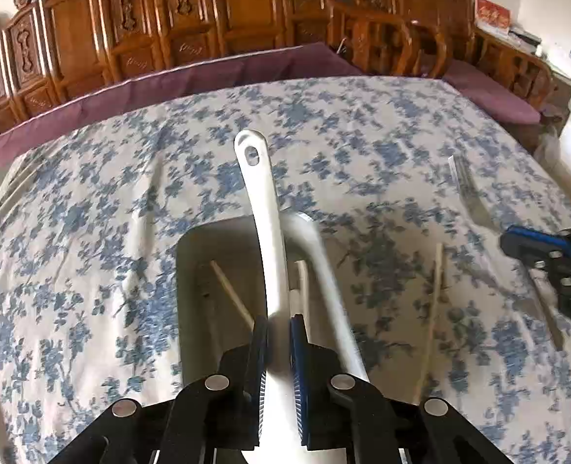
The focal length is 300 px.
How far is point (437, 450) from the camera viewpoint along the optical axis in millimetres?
48

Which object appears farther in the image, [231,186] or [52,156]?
[52,156]

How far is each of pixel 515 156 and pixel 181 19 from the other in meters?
1.162

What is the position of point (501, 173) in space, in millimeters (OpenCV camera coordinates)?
(368, -105, 411)

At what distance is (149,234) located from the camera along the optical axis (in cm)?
32.3

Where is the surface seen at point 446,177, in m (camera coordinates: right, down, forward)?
(0.237, -0.083, 0.393)

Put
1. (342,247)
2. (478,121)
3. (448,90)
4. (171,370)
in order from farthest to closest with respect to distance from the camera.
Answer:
(448,90) > (478,121) > (342,247) > (171,370)

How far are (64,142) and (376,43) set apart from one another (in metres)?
0.897

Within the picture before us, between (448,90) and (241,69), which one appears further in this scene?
(241,69)

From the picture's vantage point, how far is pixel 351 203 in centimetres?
35.3

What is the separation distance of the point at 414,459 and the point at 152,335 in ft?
0.834

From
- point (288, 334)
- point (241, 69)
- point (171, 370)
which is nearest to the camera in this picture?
point (288, 334)

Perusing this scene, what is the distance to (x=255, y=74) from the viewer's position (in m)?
0.871

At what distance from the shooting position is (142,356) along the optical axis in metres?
0.236

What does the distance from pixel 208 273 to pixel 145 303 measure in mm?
73

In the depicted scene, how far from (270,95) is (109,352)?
50.1 cm

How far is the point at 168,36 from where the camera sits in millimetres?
921

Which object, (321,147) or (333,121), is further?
(333,121)

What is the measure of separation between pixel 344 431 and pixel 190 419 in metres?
0.039

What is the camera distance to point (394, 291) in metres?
0.279

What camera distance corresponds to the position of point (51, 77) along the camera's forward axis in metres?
0.837

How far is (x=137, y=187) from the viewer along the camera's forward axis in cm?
37.6

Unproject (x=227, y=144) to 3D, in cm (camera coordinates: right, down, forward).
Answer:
(-8.6, -13.1, 43.1)
